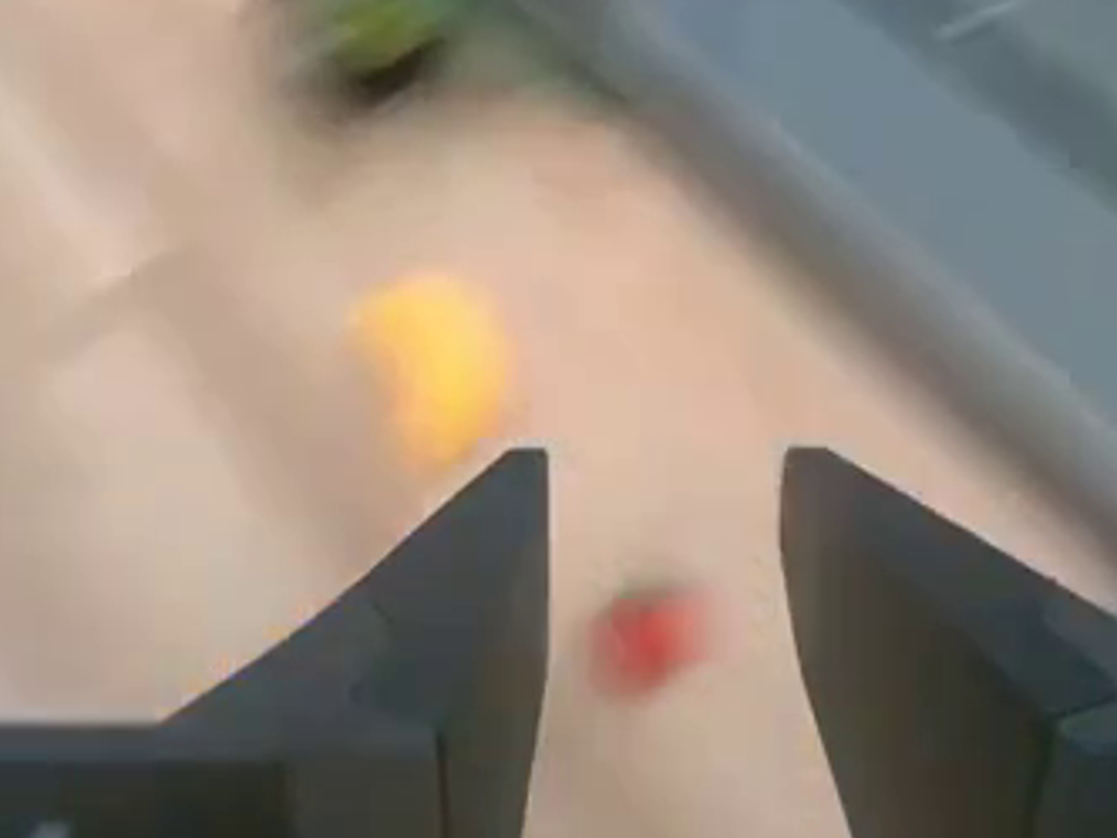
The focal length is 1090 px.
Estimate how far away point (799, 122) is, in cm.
173.3
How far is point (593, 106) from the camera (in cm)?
63.0
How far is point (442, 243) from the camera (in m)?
0.584
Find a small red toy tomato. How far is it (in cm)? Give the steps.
Pixel: (647, 631)
Endpoints: (597, 641), (701, 641)
Size in pixels = 701 - 597 = 104 px
Real size ≈ 4.7 cm
Depth = focal length · real size / size in pixels = 1090 · 4.7 / 104 = 49.3 cm
